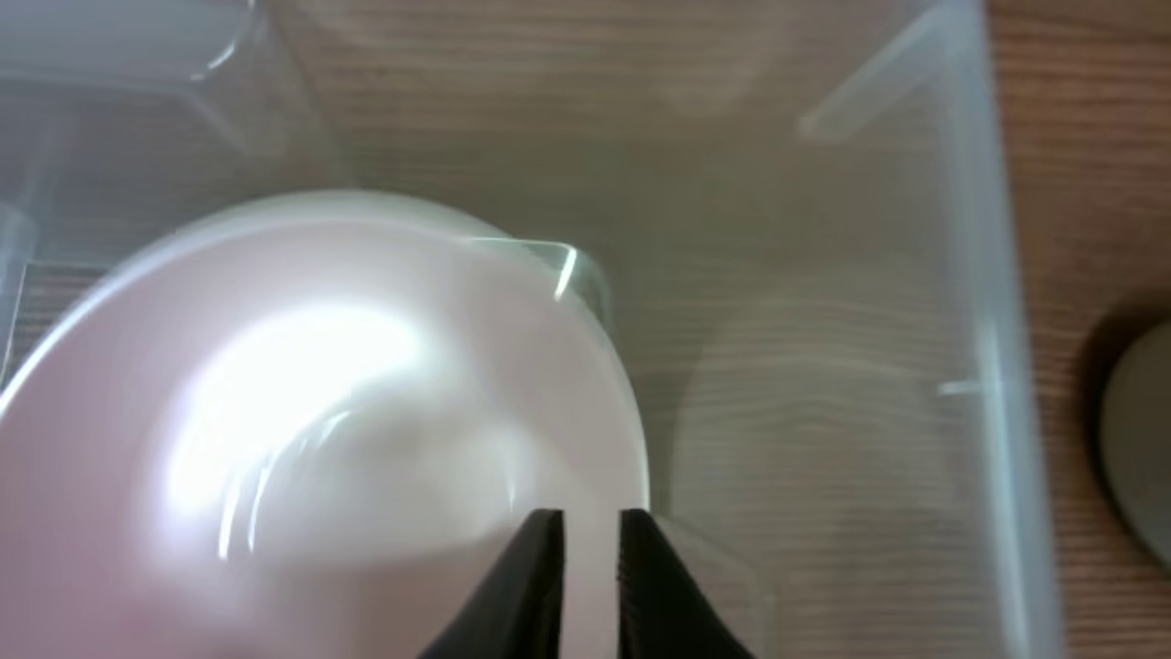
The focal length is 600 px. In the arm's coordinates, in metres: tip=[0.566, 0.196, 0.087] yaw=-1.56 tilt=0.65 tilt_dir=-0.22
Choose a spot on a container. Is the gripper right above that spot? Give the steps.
Container: pixel (745, 145)
Where the gripper would land: (528, 497)
Gap right in the image ≈ 0.076 m
Gap up in the image ≈ 0.127 m
Image right, in the arm's axes = (cos(yaw), sin(yaw)) = (cos(-1.56), sin(-1.56)) = (0.011, -1.000)
Image up, in the arm's axes = (-sin(yaw), cos(yaw)) = (1.000, 0.011)
Move = gap right * image right + gap up * image up = 0.076 * (0.011, -1.000) + 0.127 * (1.000, 0.011) = (0.128, -0.075) m
Goal = tip + move = (0.566, 0.196) + (0.128, -0.075) = (0.694, 0.121) m
Distance to move = sqrt(0.128^2 + (-0.075)^2) = 0.148 m
Lined up (within 0.02 m)? 0.148 >= 0.02, so no
